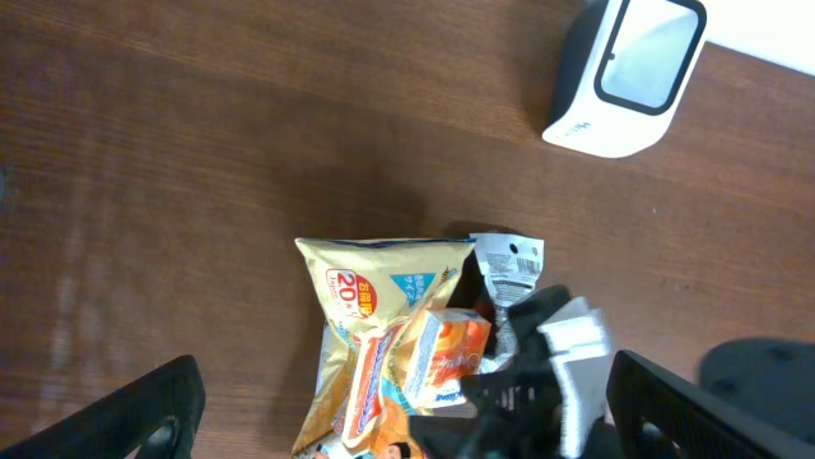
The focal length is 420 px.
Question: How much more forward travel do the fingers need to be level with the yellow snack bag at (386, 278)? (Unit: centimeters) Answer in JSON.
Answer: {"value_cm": 17.1}

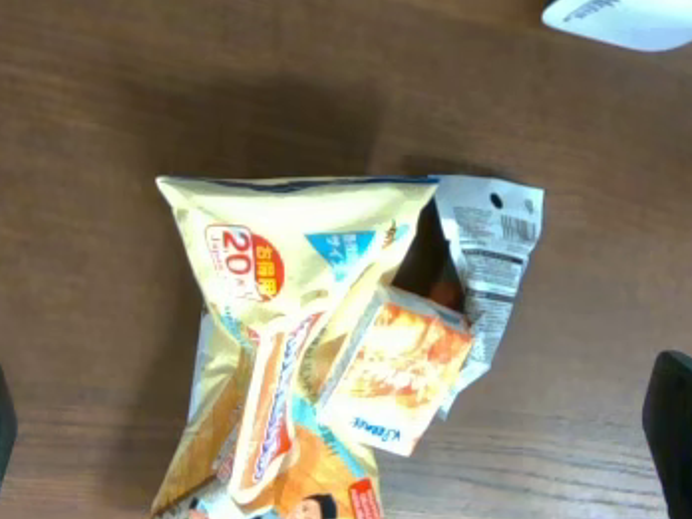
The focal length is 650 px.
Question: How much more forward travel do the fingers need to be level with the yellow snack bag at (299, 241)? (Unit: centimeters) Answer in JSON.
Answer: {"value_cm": 17.1}

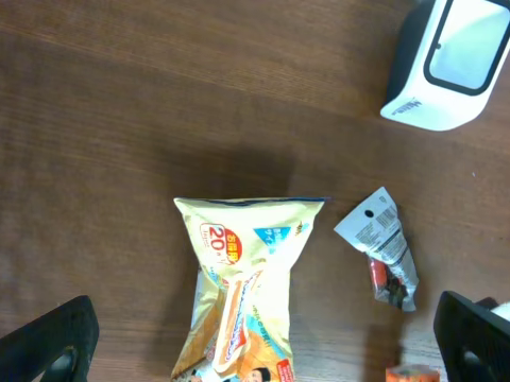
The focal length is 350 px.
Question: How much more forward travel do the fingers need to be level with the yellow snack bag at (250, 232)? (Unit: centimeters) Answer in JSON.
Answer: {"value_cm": 17.1}

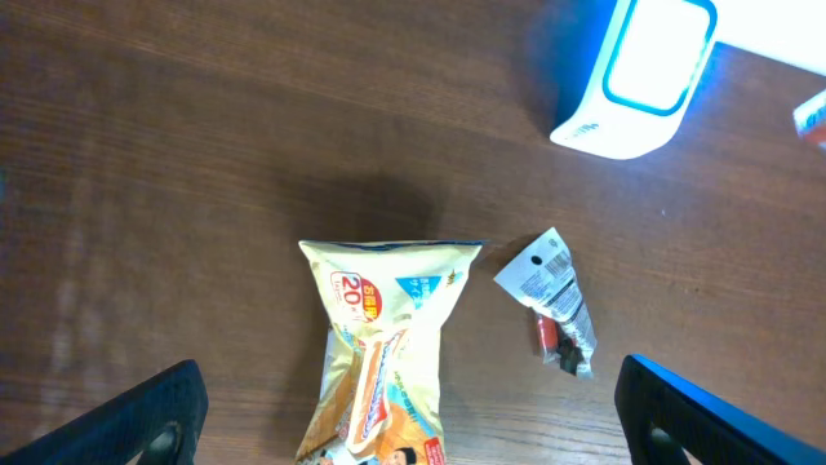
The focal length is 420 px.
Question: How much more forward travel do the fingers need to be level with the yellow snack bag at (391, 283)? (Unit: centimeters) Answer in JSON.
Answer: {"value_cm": 17.1}

